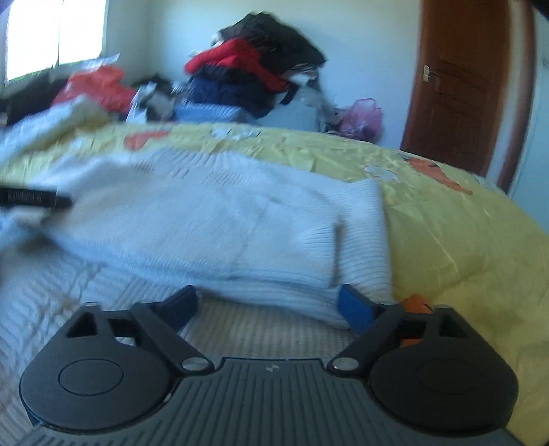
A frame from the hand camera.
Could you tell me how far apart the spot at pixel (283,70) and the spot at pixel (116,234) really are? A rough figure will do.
166 cm

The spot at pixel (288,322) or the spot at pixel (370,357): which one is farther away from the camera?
the spot at pixel (288,322)

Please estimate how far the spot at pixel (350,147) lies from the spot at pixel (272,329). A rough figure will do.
42 cm

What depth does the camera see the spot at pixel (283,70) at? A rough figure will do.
144 cm

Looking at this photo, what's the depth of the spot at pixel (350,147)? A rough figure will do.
47 cm

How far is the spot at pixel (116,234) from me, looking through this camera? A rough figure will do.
17 cm

